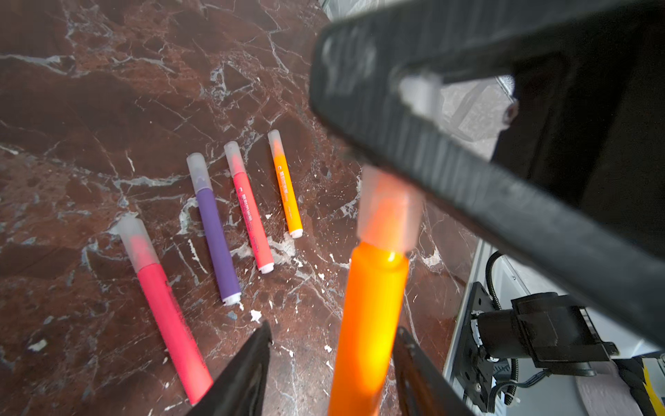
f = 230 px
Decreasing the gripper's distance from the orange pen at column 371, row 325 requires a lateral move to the right.
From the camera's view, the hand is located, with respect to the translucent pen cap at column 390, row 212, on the left.
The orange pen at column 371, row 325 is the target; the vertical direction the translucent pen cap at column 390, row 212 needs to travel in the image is down.
